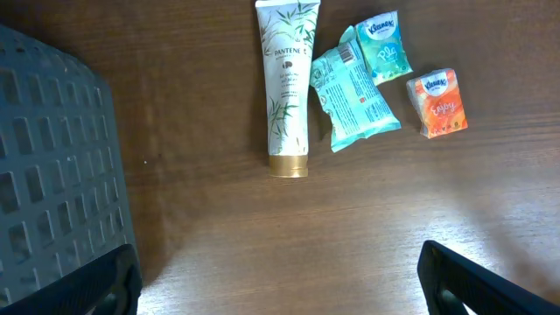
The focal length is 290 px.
### To drag the grey basket seen at x=52, y=175 toward the middle of the image, which side of it do you hold, right or left?
right

### In the camera image, which way should you move to go from the small Kleenex pack seen at x=384, y=45 toward the Pantene tube, left or right?
left

### Suppose the gripper picks items starting from the bottom of the frame and working up. Which of the orange pack seen at x=441, y=103 or the small Kleenex pack seen at x=384, y=45 does it pick first?
the orange pack

### Were the small Kleenex pack seen at x=384, y=45 dragged directly toward the gripper, would it drift right or left in this view?
left

### If the orange pack seen at x=441, y=103 stays put and the Pantene tube is nudged so they touch, which way is the Pantene tube nudged, right or left, as the camera sees it?
right

### Fill the blank with left or right so the sentence is correct for the camera view: 'The gripper is not to the ___ of the orange pack seen at x=441, y=103.'
right

